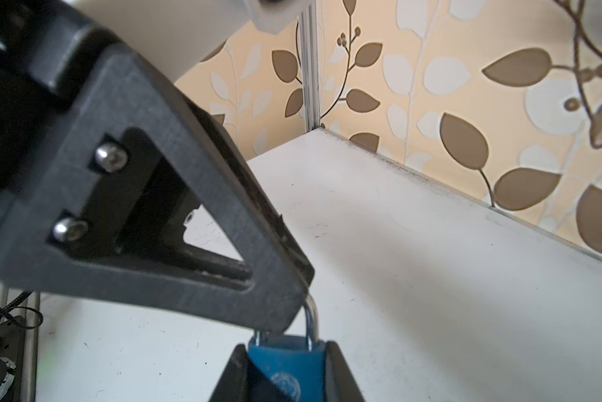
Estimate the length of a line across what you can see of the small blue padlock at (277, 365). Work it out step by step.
Physical size: about 2.1 cm
Edge pixels: (250, 365), (324, 365)
Size in the image = 324 - 250 = 74 px
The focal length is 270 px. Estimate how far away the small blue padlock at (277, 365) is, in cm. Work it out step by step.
Depth = focal length * physical size / size in the image = 270 * 2.1 / 74 = 7.7 cm
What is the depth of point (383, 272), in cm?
41.9
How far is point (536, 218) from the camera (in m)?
0.470
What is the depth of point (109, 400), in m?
0.328
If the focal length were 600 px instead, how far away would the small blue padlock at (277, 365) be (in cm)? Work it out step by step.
Depth = focal length * physical size / size in the image = 600 * 2.1 / 74 = 17.0 cm
